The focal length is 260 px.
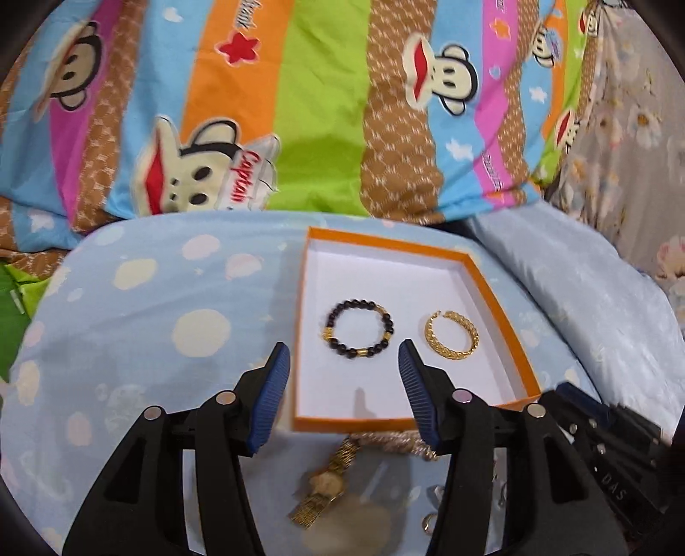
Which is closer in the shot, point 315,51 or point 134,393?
point 134,393

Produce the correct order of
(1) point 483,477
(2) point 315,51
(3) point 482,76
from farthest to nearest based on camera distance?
(3) point 482,76, (2) point 315,51, (1) point 483,477

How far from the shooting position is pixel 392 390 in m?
0.189

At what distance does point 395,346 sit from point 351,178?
10.58 inches

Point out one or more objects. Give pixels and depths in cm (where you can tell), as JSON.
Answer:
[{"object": "pale blue sheet", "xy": [141, 308], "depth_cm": 18.4}, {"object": "floral cloth", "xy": [633, 128]}, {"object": "gold watch", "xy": [327, 486], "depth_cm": 12.1}, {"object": "orange box", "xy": [492, 302], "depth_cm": 25.6}, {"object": "striped quilt", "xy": [299, 107], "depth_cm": 32.5}]

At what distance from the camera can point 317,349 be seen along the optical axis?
20.3 centimetres

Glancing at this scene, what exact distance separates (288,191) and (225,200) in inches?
3.53

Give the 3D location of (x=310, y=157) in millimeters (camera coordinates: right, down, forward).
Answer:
(-46, -176, 355)

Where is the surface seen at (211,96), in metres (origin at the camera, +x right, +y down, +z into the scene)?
(-0.178, -0.246, 0.262)

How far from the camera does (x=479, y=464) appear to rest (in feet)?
0.152

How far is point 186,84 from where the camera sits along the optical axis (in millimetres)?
234

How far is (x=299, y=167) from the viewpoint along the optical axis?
35.8cm

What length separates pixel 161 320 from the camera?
18.3 centimetres

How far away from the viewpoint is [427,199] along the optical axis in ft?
1.338

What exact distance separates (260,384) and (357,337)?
14.4cm

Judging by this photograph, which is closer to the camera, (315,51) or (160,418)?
(160,418)

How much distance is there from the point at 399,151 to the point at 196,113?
32.4 cm

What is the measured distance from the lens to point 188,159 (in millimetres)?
281
